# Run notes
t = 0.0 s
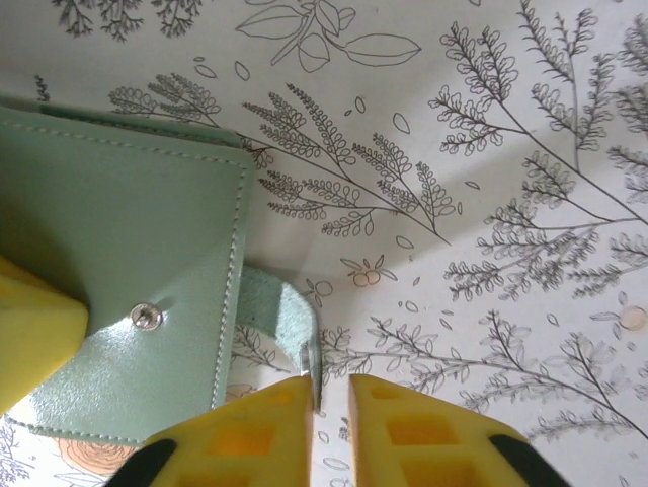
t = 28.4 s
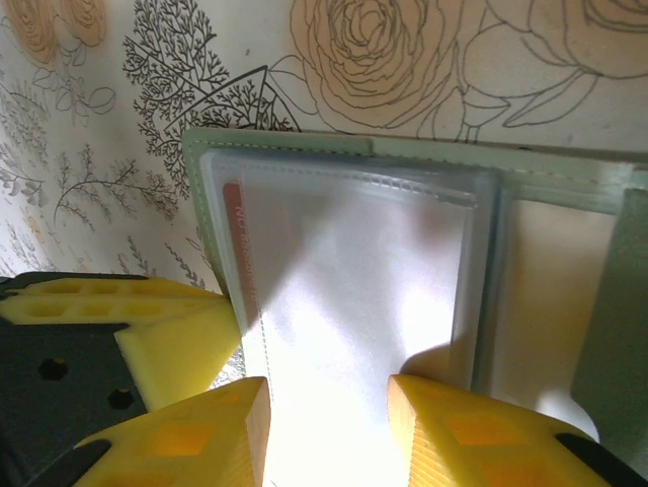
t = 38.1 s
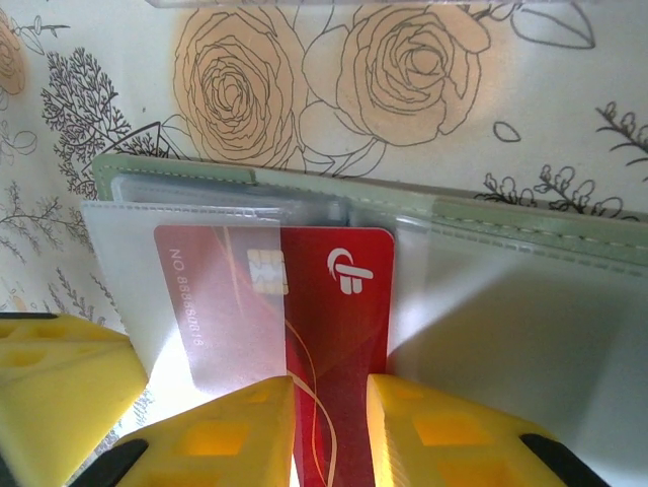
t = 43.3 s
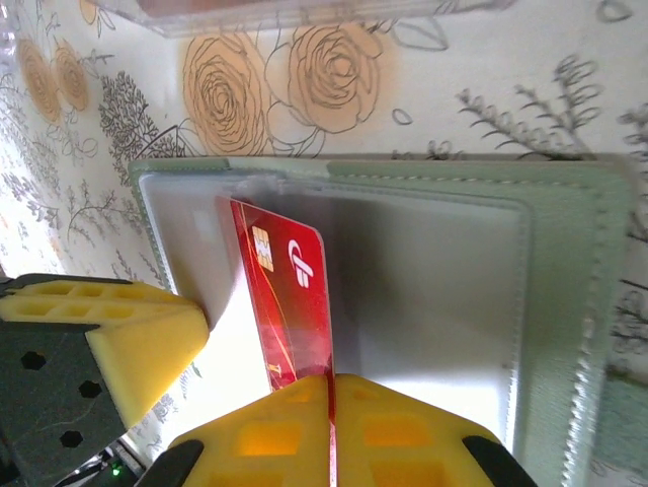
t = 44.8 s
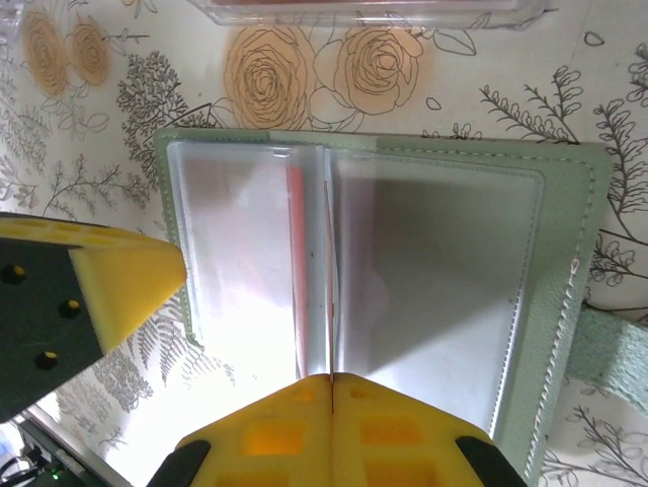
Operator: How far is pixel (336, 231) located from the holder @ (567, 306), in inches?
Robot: Estimated: 2.7 inches.
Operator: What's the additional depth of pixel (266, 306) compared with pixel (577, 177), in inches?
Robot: Something like 2.3 inches.
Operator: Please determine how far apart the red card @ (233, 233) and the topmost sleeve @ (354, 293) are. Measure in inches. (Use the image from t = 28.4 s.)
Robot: roughly 1.6 inches
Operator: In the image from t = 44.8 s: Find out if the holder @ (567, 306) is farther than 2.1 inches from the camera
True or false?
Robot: true
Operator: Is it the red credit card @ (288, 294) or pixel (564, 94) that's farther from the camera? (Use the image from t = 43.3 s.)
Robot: Looks like the red credit card @ (288, 294).
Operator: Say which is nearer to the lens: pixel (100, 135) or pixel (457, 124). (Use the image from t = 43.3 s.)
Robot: The closer one is pixel (457, 124).
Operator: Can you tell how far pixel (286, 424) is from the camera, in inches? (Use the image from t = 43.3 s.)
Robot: About 2.8 inches from the camera.
